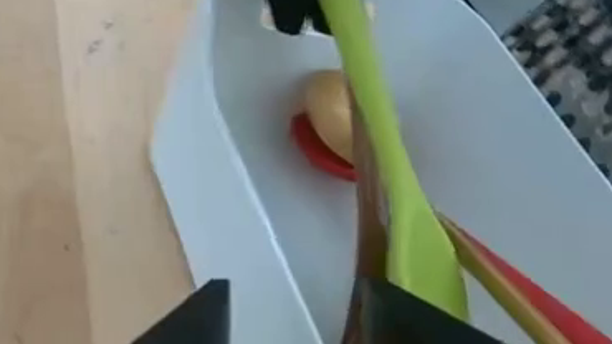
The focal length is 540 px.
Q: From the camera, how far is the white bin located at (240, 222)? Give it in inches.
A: 6.0in
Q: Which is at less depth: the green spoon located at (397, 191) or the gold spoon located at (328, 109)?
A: The green spoon
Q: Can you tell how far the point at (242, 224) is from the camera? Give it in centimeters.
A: 15.2cm
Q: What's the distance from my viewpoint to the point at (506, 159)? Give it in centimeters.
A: 23.3cm
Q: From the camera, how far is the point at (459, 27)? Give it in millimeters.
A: 246mm
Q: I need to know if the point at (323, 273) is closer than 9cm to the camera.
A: No
